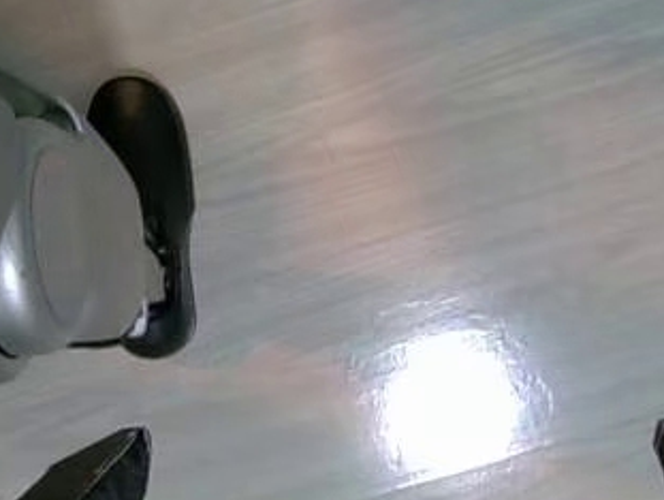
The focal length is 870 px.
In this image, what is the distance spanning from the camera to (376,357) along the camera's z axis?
0.610m

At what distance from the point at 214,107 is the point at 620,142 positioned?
272 mm

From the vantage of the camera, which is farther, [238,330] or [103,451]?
[238,330]

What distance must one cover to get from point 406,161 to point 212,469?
25.9 centimetres

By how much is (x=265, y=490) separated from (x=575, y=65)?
1.199 ft

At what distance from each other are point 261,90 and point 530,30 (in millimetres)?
180

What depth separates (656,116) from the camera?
1.933 ft

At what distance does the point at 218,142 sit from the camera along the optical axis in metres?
0.581

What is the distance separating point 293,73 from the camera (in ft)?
1.893

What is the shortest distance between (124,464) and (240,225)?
0.496 m

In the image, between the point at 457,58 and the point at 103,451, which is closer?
the point at 103,451

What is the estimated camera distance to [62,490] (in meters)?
0.088

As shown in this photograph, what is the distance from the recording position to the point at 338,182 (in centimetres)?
59.0

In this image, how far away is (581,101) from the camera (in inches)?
23.09

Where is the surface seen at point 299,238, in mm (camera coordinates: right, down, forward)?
(-22, -7, 596)

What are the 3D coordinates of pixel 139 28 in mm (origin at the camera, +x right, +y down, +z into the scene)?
(-123, -141, 566)

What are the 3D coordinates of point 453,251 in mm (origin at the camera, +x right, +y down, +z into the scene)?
(84, 1, 600)

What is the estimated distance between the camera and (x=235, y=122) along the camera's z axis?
0.580 m

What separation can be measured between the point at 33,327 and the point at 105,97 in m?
0.331

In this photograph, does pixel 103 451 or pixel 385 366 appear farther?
pixel 385 366

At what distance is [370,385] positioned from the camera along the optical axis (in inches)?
24.10
